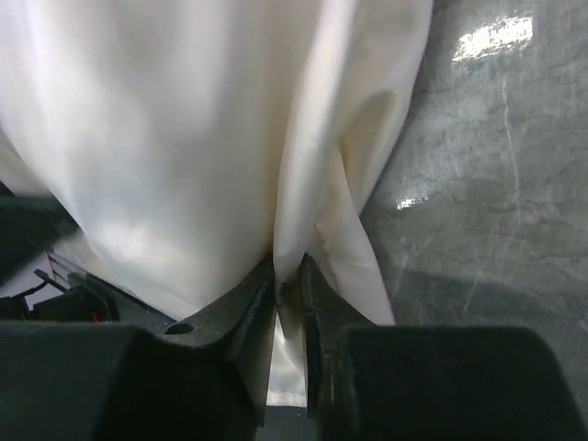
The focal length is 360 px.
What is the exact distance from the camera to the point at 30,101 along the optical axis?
145 mm

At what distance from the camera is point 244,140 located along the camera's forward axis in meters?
0.12

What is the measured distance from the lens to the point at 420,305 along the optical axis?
0.419 ft

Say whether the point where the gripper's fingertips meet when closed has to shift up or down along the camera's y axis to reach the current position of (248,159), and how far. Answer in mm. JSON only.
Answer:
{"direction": "up", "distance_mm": 39}

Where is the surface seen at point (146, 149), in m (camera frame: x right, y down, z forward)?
(-0.057, -0.026, 0.133)

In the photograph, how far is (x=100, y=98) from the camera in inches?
5.08

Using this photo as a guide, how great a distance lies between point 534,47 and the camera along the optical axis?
3.36 inches

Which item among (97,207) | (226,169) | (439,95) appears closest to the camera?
(439,95)

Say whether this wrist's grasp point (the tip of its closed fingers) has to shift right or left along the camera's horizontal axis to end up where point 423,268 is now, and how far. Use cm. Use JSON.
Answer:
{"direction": "right", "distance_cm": 4.7}

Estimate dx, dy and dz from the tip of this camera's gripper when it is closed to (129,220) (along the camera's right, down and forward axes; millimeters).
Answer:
(-70, -17, 7)

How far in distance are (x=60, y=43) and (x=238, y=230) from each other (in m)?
0.09

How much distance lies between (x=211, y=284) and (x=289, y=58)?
96 millimetres

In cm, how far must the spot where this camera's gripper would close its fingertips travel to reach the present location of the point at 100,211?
8.7

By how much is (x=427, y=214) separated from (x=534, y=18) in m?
0.06

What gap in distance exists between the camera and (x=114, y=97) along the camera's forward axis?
0.13m

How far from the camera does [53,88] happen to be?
0.13 meters

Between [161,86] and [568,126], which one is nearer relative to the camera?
[568,126]

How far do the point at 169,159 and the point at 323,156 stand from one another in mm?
59

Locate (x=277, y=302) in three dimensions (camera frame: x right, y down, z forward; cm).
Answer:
(-0.9, 3.2, 13.9)

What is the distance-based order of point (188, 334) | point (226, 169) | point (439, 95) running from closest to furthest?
point (188, 334)
point (439, 95)
point (226, 169)

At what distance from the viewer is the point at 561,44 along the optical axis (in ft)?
0.27

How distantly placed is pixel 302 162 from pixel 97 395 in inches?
3.59

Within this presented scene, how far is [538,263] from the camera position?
9.7cm

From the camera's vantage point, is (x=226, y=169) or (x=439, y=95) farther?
(x=226, y=169)

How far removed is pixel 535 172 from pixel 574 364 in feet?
0.18

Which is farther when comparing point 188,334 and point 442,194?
point 442,194

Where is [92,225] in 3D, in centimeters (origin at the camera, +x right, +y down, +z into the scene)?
(-9.7, 0.3, 16.6)
